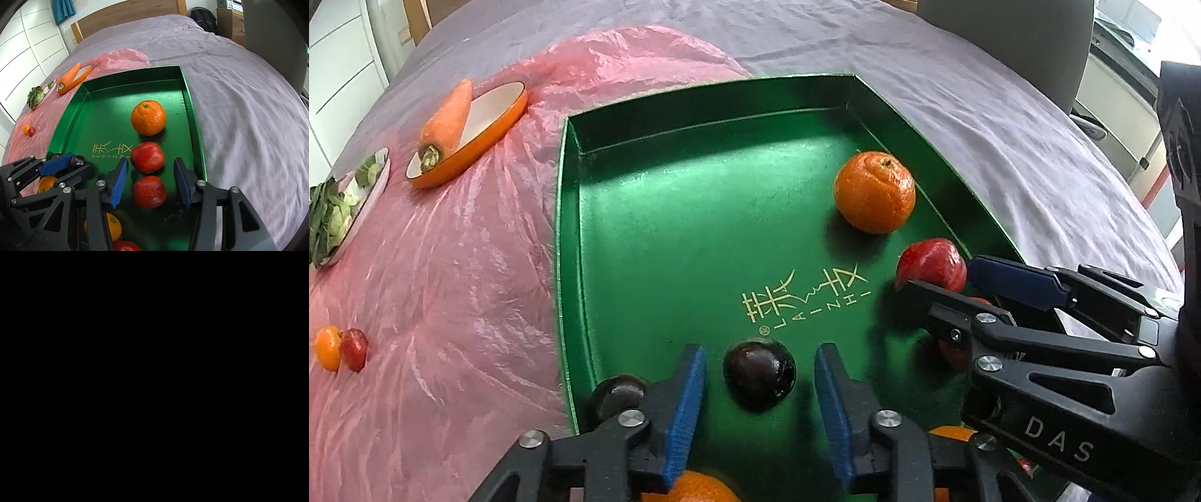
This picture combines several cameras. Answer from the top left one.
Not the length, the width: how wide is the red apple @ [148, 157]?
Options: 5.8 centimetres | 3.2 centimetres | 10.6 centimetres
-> 3.2 centimetres
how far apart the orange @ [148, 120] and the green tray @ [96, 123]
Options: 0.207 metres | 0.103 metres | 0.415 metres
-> 0.103 metres
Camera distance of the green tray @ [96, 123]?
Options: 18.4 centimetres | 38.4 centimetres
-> 18.4 centimetres
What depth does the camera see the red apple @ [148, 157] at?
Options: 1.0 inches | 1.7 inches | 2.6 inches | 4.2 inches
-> 4.2 inches
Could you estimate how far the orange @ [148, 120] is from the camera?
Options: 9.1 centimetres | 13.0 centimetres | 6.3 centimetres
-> 13.0 centimetres
